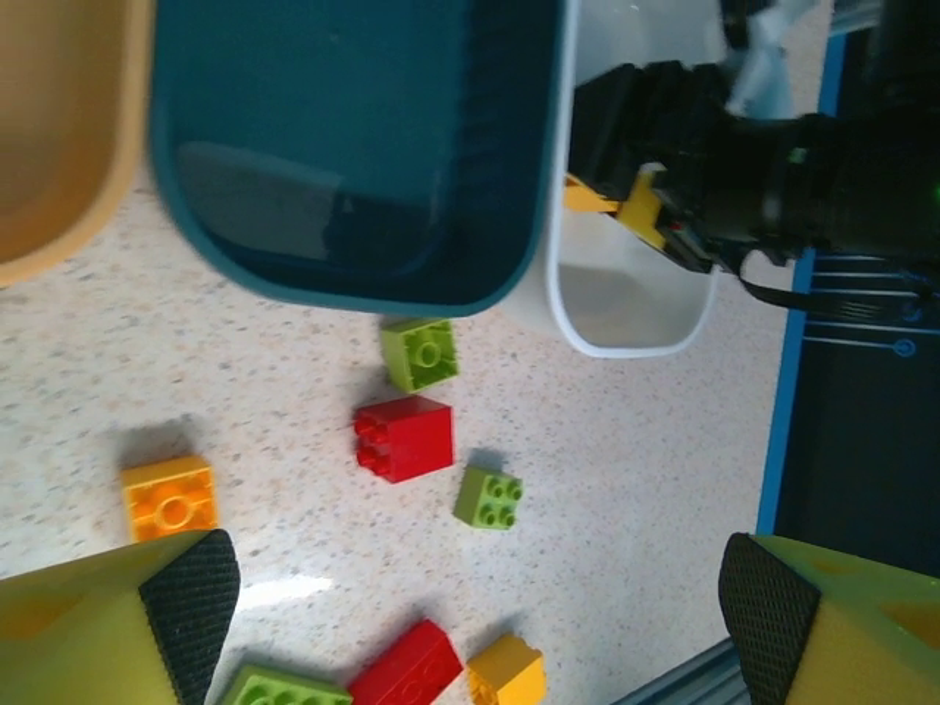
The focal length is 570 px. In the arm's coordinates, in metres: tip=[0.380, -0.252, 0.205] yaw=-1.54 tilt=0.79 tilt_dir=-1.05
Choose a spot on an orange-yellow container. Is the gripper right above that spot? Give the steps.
Orange-yellow container: at (59, 134)
Where the gripper would land: (175, 388)
Gap right in the image ≈ -0.033 m
Gap up in the image ≈ 0.095 m
Image right, in the arm's axes = (cos(yaw), sin(yaw)) = (cos(-1.54), sin(-1.54)) = (0.031, -1.000)
Image up, in the arm's axes = (-sin(yaw), cos(yaw)) = (1.000, 0.031)
Move = gap right · image right + gap up · image up = -0.033 · (0.031, -1.000) + 0.095 · (1.000, 0.031) = (0.094, 0.036) m
New position = tip + move = (0.380, -0.252) + (0.094, 0.036) = (0.474, -0.216) m
Distance to move = √(0.094² + 0.036²) = 0.101 m
Lined up (within 0.02 m)? 0.101 ≥ 0.02, so no
